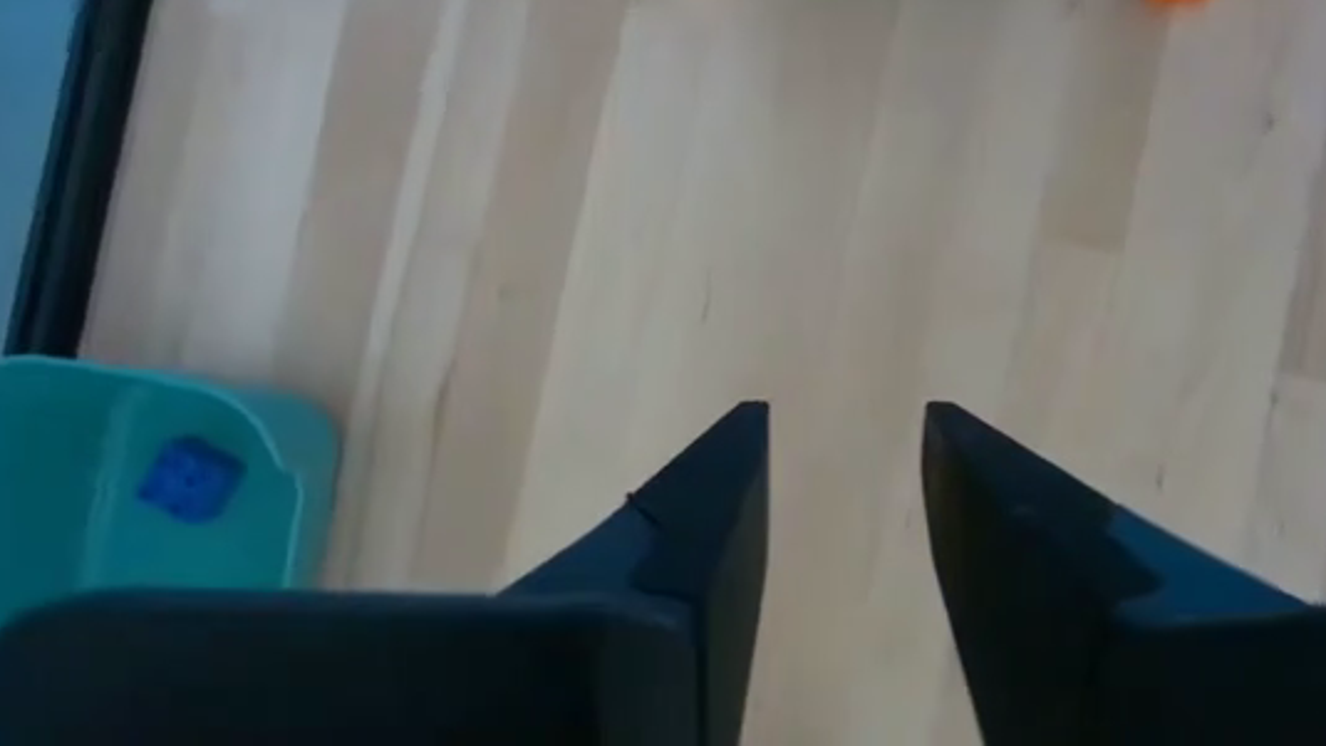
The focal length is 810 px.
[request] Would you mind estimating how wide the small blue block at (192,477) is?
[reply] 0.038 m.
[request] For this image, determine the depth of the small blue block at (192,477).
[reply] 0.387 m.
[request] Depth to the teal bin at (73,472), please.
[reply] 0.388 m.
